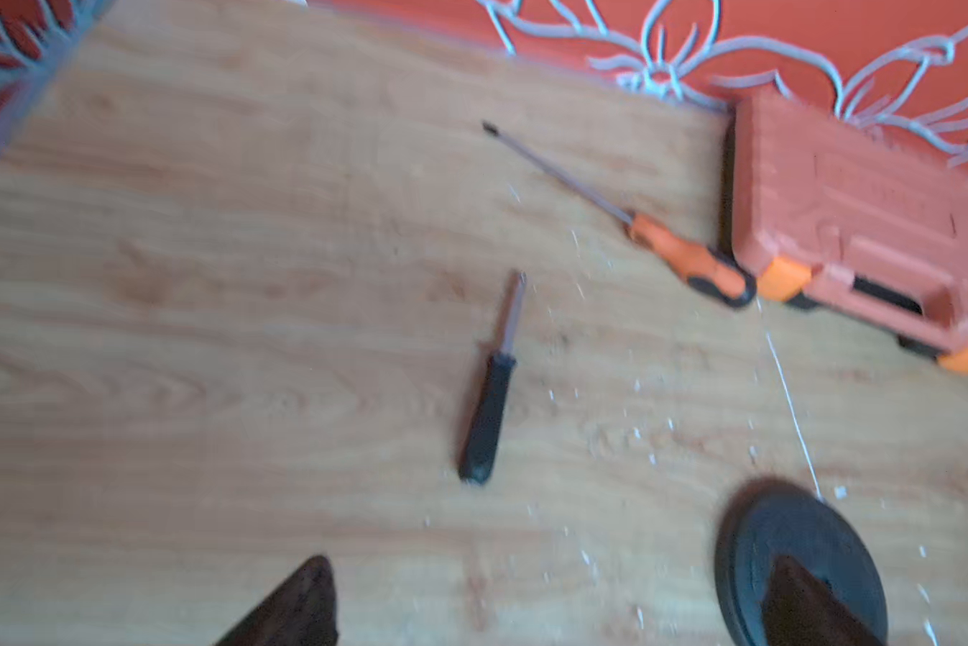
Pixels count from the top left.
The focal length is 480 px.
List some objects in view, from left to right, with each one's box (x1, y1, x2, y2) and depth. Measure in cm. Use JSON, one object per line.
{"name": "black screwdriver", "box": [459, 272, 526, 485], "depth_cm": 27.9}
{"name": "orange screwdriver", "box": [482, 122, 756, 309], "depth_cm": 37.3}

